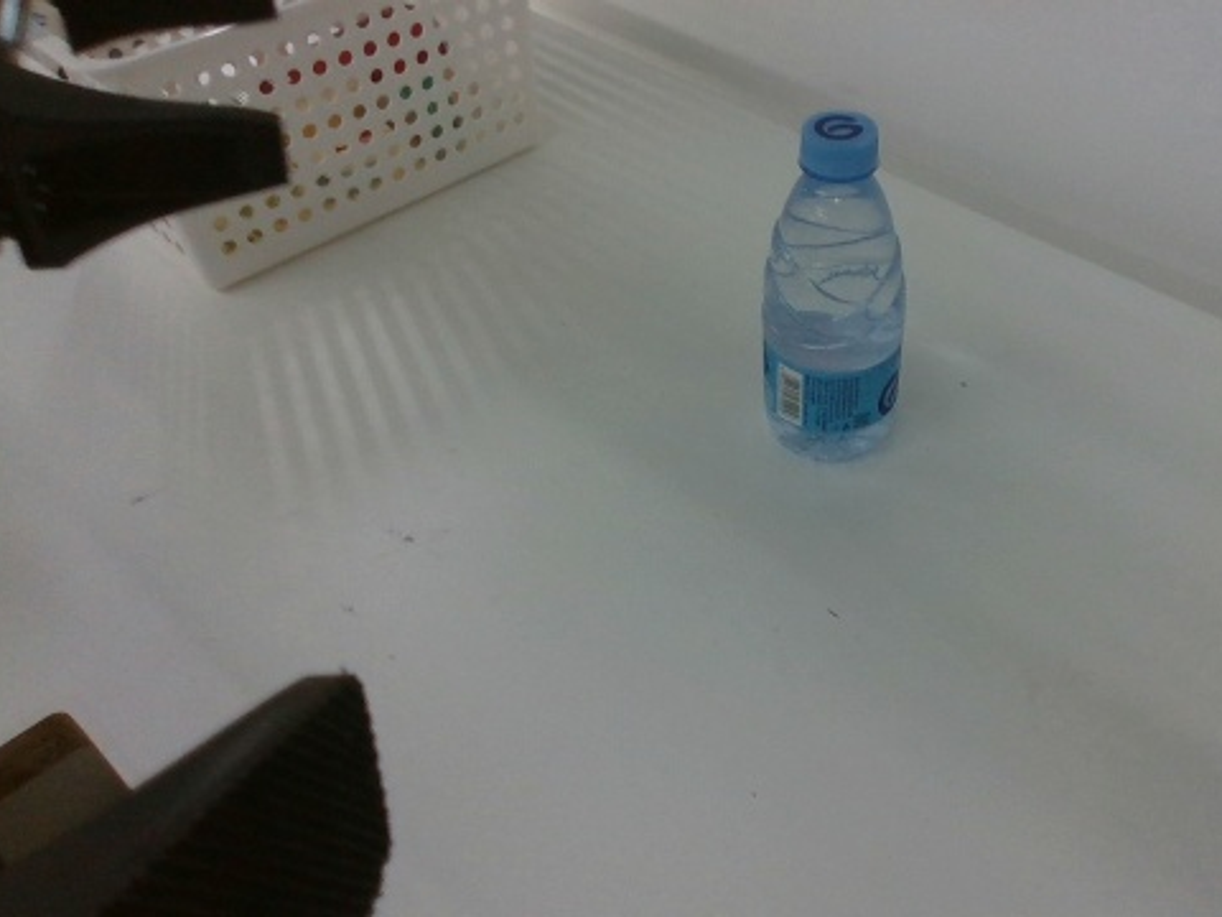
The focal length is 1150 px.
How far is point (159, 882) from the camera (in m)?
0.084
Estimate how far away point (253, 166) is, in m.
0.325
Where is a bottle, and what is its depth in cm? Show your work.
Location: (833, 291)
Opposite edges: (765, 286), (905, 286)
Apparent size = 905 - 765 = 140 px
Real size ≈ 6.3 cm
Distance from the camera = focal length * real size / apparent size = 1150 * 6.3 / 140 = 51.8 cm
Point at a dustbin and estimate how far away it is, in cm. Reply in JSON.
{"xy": [355, 128], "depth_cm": 67.0}
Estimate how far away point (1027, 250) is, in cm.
70.6
